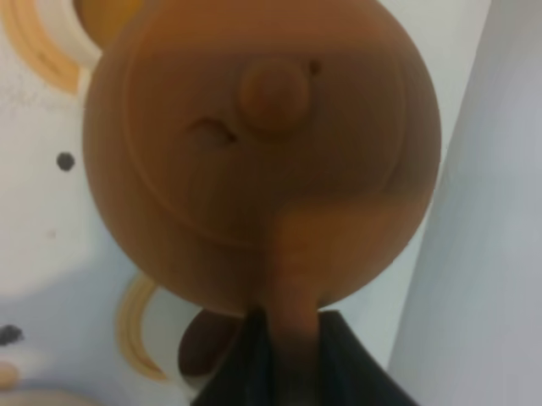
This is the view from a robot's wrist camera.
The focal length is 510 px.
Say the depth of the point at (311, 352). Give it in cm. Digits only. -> 10.1
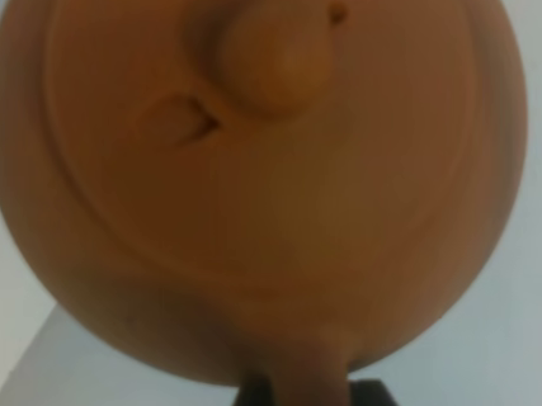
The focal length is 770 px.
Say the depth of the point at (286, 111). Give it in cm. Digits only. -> 11.8
